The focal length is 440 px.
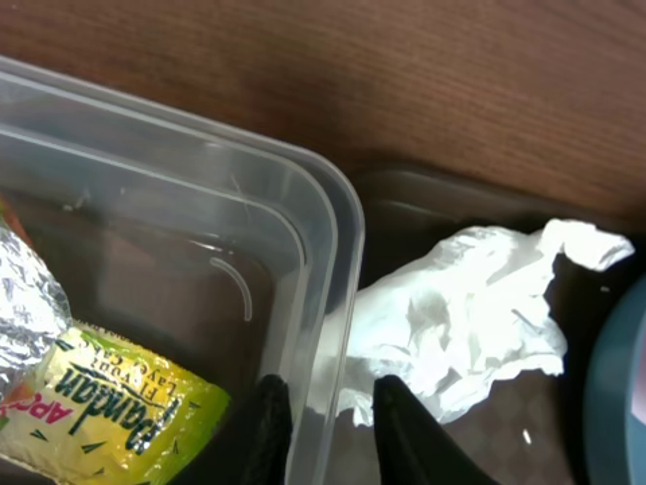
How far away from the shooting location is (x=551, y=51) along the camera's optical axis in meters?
0.259

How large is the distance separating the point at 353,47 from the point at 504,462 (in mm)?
218

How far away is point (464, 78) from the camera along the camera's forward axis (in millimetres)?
242

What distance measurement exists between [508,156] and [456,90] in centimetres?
4.6

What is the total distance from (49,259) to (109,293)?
0.028 meters

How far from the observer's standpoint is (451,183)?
21.3 centimetres

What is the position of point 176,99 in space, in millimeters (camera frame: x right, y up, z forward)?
(-68, 67, 205)

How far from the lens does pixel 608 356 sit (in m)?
0.185

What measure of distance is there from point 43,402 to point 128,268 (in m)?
0.057

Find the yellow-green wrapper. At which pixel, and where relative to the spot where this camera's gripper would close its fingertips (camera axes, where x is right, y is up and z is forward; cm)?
(124, 403), offset (-7.4, -2.6, 6.8)

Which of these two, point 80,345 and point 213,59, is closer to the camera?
point 80,345

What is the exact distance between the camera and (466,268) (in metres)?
0.183

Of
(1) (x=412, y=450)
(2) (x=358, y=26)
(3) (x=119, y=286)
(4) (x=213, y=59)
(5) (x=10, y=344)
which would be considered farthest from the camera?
(2) (x=358, y=26)

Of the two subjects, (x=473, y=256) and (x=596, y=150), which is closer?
(x=473, y=256)

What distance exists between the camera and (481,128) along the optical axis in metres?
0.237

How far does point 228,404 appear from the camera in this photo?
0.176 m

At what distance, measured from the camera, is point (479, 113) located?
239 millimetres

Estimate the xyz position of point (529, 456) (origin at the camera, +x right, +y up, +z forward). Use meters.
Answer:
(0.096, -0.099, 0.200)

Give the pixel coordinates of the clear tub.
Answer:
[296,256]
